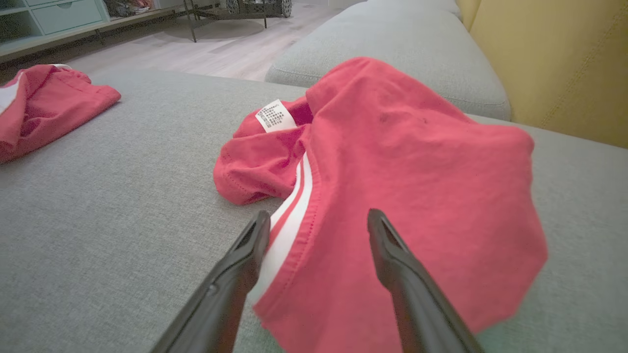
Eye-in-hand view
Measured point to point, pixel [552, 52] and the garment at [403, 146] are 21.2 inches apart.
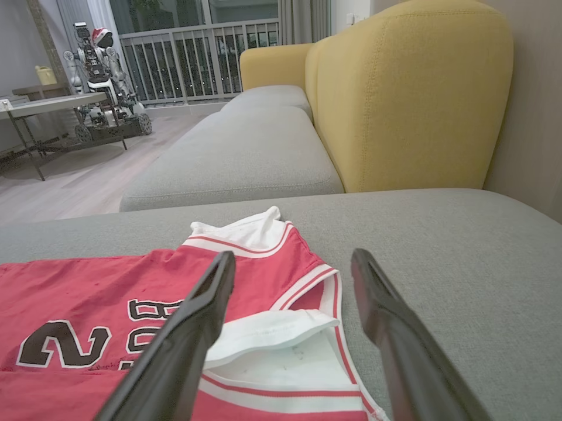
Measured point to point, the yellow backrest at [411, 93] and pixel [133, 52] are 161.4 inches apart.
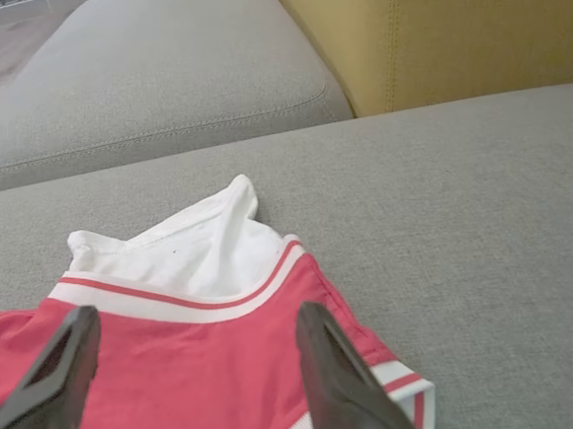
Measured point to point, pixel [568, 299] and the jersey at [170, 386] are 7.6 inches apart.
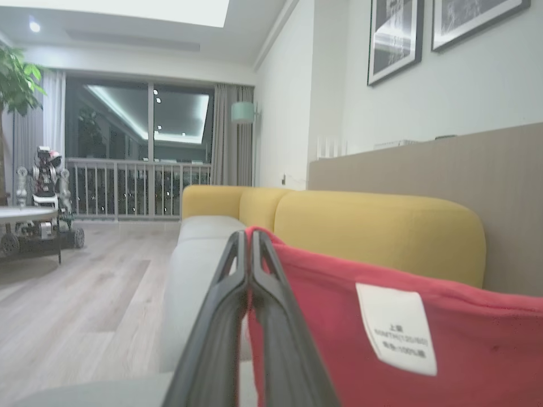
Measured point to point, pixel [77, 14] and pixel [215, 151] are 84.2 inches apart.
